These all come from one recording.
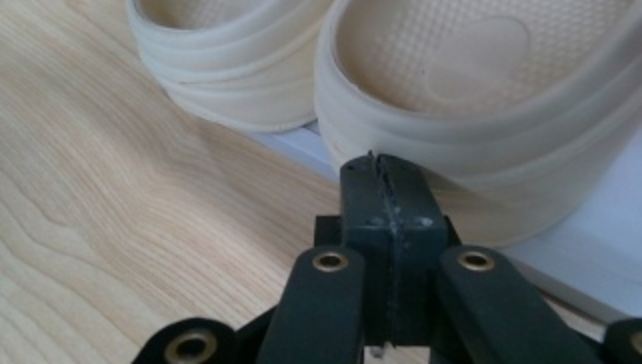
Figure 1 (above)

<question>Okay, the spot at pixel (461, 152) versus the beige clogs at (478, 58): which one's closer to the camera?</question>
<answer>spot at pixel (461, 152)</answer>
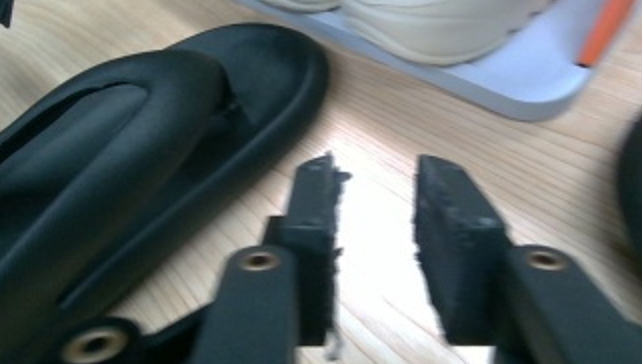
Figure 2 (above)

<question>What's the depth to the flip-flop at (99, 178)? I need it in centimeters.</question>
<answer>15.5</answer>
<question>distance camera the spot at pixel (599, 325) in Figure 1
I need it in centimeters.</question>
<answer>12.1</answer>
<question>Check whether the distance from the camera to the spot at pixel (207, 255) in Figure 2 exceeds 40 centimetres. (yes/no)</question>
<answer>No.</answer>
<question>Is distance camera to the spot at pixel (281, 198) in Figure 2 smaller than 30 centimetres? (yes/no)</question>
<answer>Yes.</answer>
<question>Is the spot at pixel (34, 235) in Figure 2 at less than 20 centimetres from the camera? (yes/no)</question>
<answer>Yes.</answer>
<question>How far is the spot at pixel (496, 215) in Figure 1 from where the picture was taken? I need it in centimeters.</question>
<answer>10.4</answer>
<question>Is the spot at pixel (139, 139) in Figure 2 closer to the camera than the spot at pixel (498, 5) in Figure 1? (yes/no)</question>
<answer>No.</answer>
